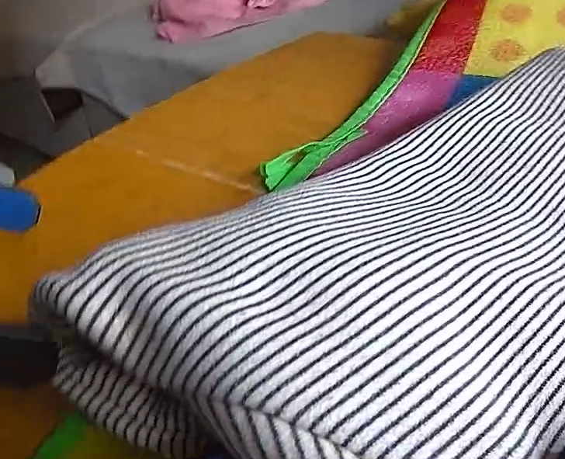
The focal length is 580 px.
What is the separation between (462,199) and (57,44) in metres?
1.197

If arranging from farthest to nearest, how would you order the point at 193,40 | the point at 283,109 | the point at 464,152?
the point at 193,40, the point at 283,109, the point at 464,152

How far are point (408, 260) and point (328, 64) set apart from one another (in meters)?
0.341

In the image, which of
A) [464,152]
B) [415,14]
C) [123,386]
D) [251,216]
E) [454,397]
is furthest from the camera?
[415,14]

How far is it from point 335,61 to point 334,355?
0.389 metres

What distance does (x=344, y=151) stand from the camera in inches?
13.27

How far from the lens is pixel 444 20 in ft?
1.424

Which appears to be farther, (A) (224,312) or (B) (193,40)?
(B) (193,40)

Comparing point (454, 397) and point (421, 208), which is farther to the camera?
point (421, 208)

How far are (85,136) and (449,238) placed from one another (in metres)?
1.144

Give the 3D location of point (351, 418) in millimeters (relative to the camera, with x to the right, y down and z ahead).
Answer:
(15, 42, 126)

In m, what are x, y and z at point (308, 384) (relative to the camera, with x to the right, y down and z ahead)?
(0.006, 0.036, 0.132)

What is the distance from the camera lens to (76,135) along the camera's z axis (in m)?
1.239

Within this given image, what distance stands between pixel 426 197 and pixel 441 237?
0.041 m

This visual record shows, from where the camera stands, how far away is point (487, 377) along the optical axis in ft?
0.456

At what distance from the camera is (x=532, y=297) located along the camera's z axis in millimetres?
164

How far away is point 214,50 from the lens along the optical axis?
2.748 feet

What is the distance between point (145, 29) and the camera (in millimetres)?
1007

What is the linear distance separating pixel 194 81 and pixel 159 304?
2.423 feet

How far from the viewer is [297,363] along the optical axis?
0.136 metres

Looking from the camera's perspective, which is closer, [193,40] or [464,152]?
[464,152]

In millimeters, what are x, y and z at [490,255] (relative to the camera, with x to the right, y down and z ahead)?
(67, 8, 180)

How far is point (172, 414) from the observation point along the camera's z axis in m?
0.158
